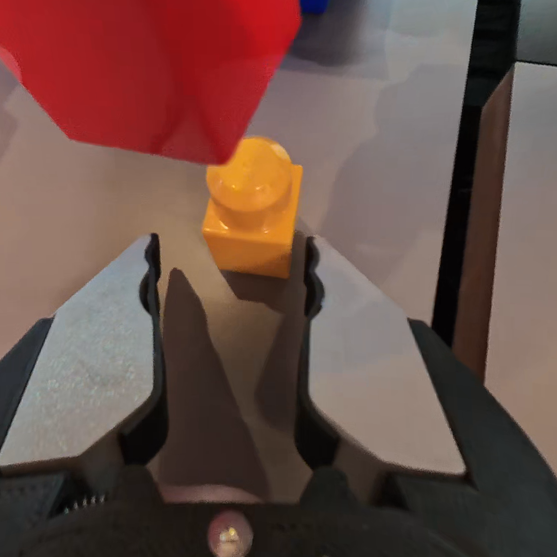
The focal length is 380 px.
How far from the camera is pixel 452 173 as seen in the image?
179 millimetres

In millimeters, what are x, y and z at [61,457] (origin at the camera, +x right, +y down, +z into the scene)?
(-36, 29, 59)

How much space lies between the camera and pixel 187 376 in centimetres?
15.1

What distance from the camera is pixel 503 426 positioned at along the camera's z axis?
0.074 meters

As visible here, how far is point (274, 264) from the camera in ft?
0.471

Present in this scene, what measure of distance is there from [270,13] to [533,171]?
170mm

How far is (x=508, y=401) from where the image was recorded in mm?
150

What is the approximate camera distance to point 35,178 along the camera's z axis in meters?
0.178

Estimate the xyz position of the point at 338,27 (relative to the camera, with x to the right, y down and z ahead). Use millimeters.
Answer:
(30, -136, 207)

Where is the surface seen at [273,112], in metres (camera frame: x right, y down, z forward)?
(-0.005, -0.084, 0.190)

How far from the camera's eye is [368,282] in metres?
0.108

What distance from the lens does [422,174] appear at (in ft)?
0.588

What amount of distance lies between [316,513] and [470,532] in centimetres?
2.2

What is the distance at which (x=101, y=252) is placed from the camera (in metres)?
0.166
